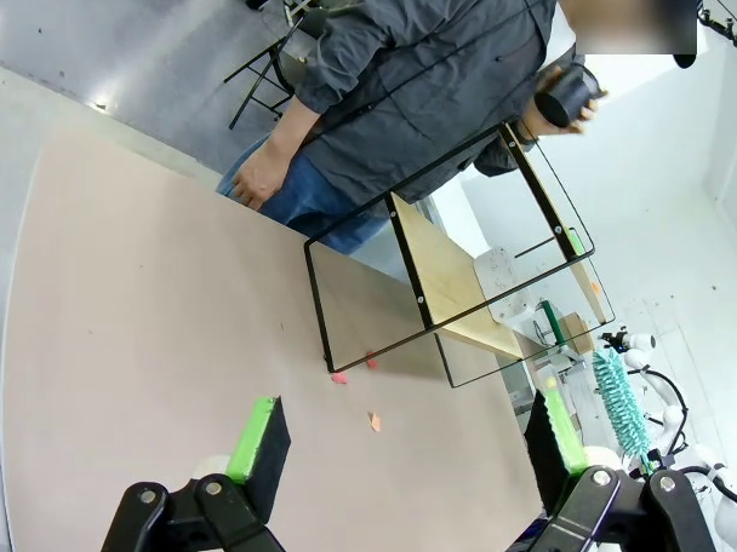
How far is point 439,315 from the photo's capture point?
52.1cm

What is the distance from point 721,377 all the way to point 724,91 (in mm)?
1954

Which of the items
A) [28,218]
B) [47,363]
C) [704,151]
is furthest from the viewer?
[704,151]

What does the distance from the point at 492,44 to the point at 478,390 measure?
760 millimetres

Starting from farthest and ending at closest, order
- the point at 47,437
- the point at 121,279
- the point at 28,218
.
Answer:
the point at 121,279, the point at 28,218, the point at 47,437

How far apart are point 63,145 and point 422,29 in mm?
472

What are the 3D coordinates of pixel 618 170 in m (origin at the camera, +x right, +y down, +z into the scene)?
(1.625, -0.693, 2.476)

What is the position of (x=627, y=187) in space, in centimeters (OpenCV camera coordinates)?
(178.1, -61.8, 261.9)

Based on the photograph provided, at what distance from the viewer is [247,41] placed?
2491 mm

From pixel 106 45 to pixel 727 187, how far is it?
3.813m

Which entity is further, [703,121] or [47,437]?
[703,121]

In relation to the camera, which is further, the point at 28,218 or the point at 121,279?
the point at 121,279

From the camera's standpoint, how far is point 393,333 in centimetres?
77.1

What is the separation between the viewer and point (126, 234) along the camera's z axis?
0.391 m

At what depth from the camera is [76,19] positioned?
1293mm

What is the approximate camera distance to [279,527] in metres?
0.374

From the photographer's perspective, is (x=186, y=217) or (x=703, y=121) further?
(x=703, y=121)

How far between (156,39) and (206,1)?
84.7 centimetres

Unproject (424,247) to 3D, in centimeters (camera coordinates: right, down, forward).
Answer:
(7.7, -3.9, 59.2)

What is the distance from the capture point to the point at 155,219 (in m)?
0.432

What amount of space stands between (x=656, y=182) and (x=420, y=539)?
3012 millimetres

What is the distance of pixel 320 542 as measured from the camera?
0.404 m

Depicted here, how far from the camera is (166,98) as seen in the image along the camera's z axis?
160.3 cm
